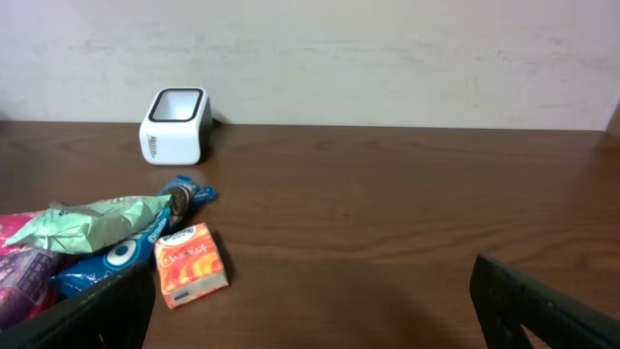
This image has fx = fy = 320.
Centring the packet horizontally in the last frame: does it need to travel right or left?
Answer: right
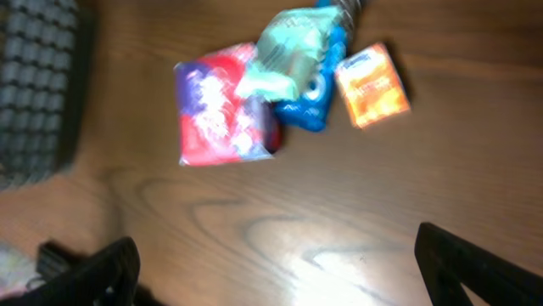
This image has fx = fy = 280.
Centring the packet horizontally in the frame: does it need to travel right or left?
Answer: left
